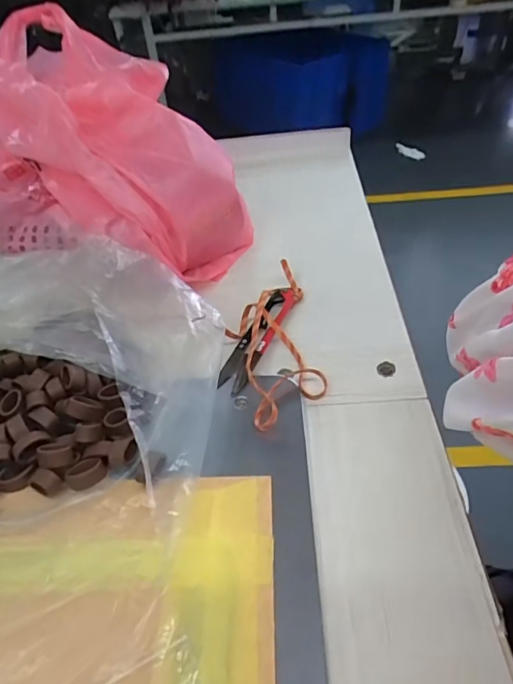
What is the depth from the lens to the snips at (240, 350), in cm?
34.9
